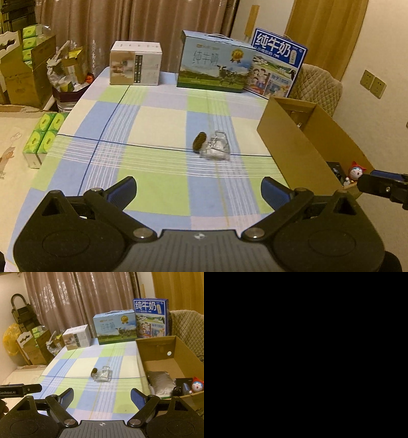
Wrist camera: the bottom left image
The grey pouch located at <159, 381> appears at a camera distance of 335 mm.
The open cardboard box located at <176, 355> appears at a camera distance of 457 mm.
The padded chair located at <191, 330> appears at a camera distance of 619 mm.
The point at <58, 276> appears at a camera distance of 1329 mm.
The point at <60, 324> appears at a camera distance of 1782 mm.
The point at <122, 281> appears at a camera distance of 1255 mm.
